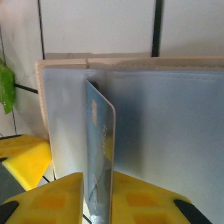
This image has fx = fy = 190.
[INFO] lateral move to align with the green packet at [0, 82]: left 101 millimeters
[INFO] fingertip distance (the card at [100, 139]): 25 millimeters
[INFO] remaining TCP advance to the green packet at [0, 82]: 128 millimeters
